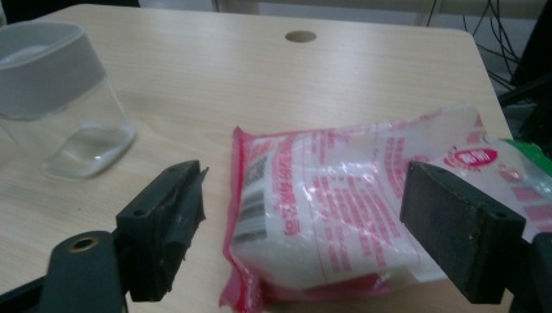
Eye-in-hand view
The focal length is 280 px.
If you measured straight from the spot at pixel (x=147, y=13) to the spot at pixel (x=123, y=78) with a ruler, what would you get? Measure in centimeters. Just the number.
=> 27.0
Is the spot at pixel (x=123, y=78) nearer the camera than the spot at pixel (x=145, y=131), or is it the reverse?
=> spot at pixel (x=145, y=131)
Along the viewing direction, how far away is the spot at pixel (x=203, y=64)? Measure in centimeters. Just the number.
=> 39.7
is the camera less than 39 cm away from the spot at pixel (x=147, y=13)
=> No.
